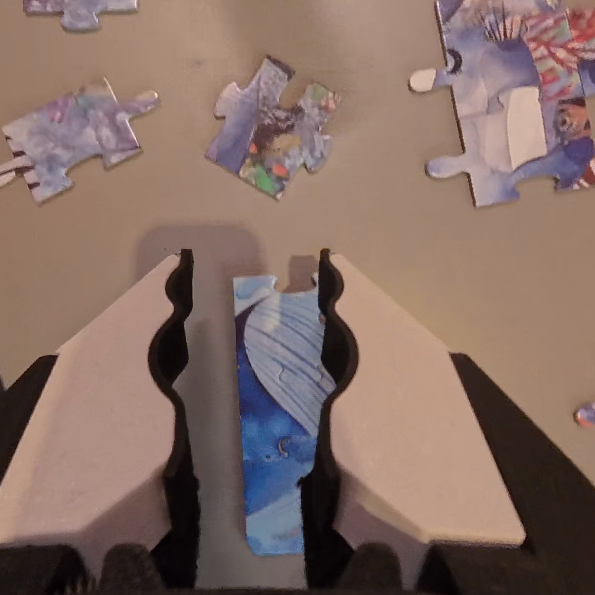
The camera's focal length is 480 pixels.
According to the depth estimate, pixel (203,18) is 19 cm from the camera.
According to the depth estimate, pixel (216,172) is 18 cm from the camera.
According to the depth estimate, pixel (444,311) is 18 cm from the camera.
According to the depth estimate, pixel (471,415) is 8 cm from the camera.
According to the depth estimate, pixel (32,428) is 7 cm from the camera.
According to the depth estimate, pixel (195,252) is 18 cm from the camera.
